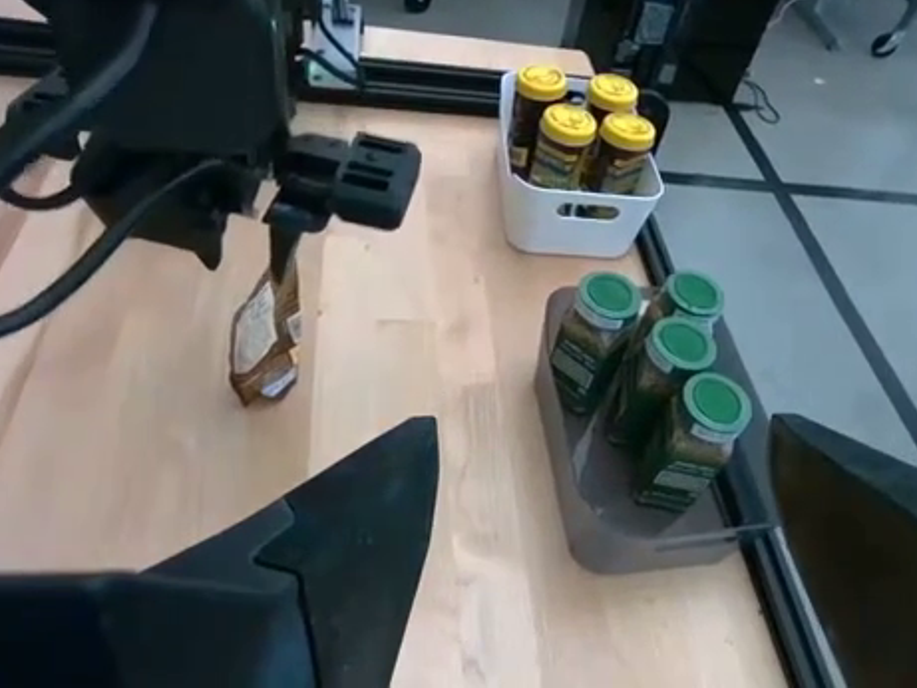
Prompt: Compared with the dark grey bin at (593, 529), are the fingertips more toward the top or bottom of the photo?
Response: top

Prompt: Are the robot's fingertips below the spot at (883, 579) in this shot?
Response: no

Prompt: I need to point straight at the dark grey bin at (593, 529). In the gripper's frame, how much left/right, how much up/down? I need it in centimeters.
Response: right by 2.4 centimeters and down by 19.1 centimeters

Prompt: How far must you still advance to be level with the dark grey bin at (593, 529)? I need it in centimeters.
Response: approximately 22.7 centimeters

